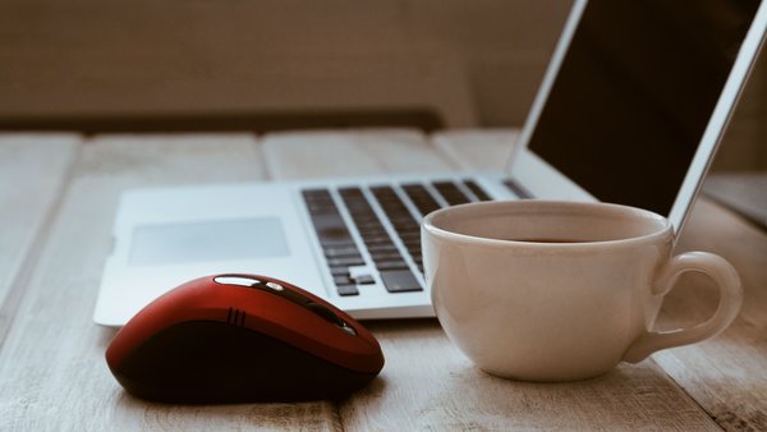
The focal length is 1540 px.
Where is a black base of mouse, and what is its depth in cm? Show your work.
Location: (230, 370)
Edge pixels: (113, 370), (373, 377)
Apparent size = sqrt((373 - 113)^2 + (377 - 370)^2) = 260 px
Actual size ≈ 10.0 cm
Distance from the camera = focal length * actual size / apparent size = 1540 * 10.0 / 260 = 59.2 cm
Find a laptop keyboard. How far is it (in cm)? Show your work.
Location: (377, 231)
Edge pixels: (322, 251), (485, 192)
Apparent size = sqrt((485 - 322)^2 + (251 - 192)^2) = 173 px
Actual size ≈ 9.1 cm
Distance from the camera = focal length * actual size / apparent size = 1540 * 9.1 / 173 = 81.0 cm
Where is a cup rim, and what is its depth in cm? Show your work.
Location: (543, 205)
Edge pixels: (421, 223), (671, 225)
Apparent size = sqrt((671 - 421)^2 + (225 - 223)^2) = 250 px
Actual size ≈ 9.9 cm
Distance from the camera = focal length * actual size / apparent size = 1540 * 9.9 / 250 = 61.0 cm
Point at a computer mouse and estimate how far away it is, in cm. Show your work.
Location: (242, 345)
Edge pixels: (109, 345), (380, 348)
Apparent size = sqrt((380 - 109)^2 + (348 - 345)^2) = 271 px
Actual size ≈ 10.4 cm
Distance from the camera = focal length * actual size / apparent size = 1540 * 10.4 / 271 = 59.1 cm
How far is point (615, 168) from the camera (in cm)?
80.7
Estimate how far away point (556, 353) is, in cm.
59.7
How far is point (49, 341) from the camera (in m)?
0.68
